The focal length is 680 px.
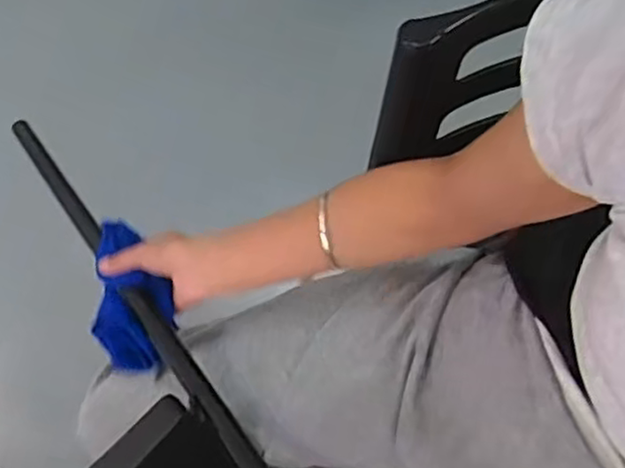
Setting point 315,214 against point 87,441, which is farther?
point 87,441

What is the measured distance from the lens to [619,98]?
9.53 inches

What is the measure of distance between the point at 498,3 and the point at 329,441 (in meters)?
0.381

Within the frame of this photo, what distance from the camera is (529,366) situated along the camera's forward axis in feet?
1.604

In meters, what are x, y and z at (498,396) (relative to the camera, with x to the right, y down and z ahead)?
(0.133, 0.117, 0.502)

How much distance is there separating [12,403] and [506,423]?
0.930 m

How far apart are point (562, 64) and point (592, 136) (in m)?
0.033

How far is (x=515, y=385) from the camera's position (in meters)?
0.494

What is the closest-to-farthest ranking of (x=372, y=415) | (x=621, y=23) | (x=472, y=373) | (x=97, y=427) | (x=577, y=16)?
(x=621, y=23) < (x=577, y=16) < (x=472, y=373) < (x=372, y=415) < (x=97, y=427)

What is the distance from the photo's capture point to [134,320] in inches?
24.62

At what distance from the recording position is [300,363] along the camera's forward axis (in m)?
0.592

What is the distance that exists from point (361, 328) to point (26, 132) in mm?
464

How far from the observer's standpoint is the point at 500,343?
0.510 m

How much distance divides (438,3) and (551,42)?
1.207 metres

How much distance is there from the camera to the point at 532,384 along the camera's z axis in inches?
19.07

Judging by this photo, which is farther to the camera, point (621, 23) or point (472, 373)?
point (472, 373)

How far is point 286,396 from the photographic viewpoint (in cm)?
59.7

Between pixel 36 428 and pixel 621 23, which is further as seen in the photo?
pixel 36 428

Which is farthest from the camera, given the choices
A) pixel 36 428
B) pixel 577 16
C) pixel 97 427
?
pixel 36 428

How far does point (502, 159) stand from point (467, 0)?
3.818ft

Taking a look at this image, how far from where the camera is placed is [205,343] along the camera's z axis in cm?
67.5

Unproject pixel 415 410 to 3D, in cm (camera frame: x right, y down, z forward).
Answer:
(8.3, 14.4, 56.3)

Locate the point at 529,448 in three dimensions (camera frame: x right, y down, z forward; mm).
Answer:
(147, 145, 475)
